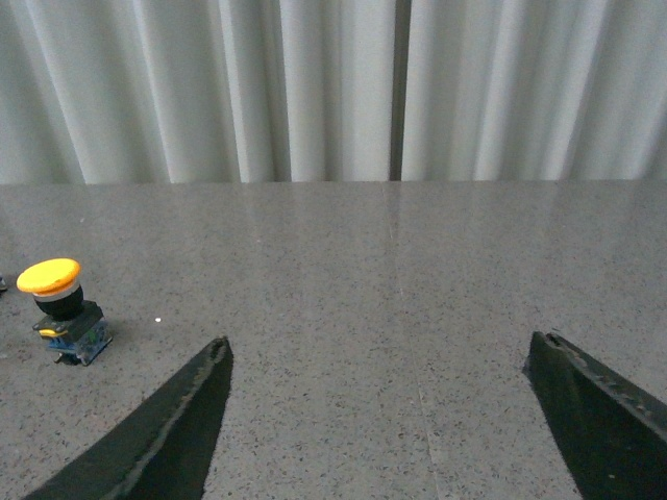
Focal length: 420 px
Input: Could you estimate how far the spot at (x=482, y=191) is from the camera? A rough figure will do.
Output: 24 inches
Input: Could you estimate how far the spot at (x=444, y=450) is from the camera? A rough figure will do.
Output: 10 inches
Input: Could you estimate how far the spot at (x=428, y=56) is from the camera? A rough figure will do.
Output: 23 inches
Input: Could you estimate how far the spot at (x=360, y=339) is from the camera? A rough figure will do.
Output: 13 inches
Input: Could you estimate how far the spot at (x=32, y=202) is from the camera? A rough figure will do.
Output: 23 inches
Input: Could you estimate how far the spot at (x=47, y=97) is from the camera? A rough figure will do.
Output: 24 inches
